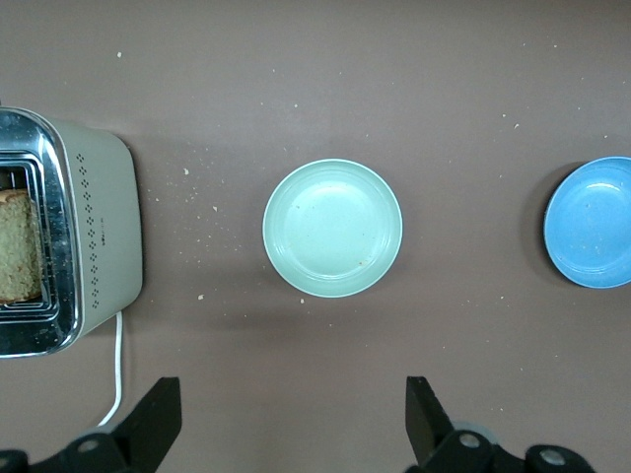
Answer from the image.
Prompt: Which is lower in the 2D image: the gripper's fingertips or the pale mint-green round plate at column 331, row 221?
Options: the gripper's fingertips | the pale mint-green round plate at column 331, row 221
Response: the gripper's fingertips

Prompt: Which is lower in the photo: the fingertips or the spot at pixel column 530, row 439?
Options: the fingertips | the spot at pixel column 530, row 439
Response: the spot at pixel column 530, row 439

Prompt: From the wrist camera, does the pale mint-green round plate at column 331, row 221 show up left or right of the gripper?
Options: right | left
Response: right

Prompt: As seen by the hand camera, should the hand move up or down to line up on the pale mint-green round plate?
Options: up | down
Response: up

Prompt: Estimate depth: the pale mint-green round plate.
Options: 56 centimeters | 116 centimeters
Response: 56 centimeters

